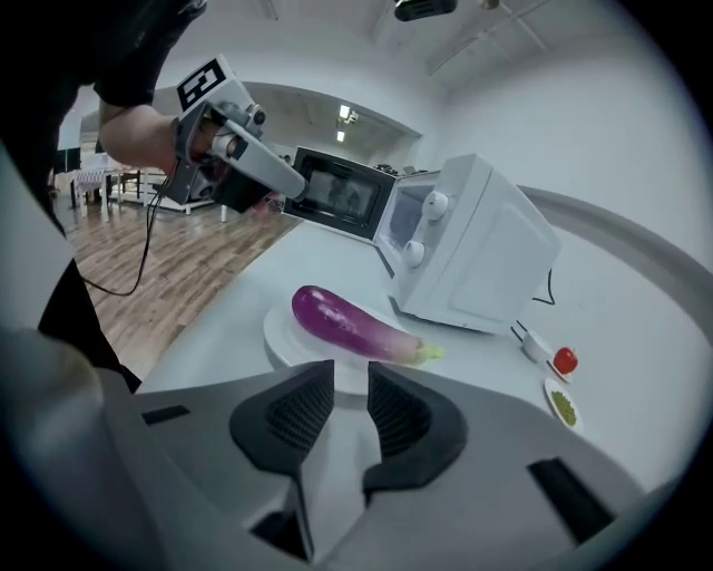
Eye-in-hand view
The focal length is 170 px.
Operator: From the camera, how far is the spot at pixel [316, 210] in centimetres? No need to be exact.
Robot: The spot at pixel [316, 210] has a depth from the camera of 57 centimeters.
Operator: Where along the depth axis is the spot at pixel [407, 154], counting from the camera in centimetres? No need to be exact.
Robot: In this image, the depth of the spot at pixel [407, 154] is roughly 239 centimeters.
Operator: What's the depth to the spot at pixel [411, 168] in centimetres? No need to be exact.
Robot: In camera coordinates, the spot at pixel [411, 168] has a depth of 220 centimeters.
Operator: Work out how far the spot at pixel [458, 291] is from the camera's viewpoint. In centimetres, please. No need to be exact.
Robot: Seen from the camera, the spot at pixel [458, 291] lies at a depth of 23 centimeters.
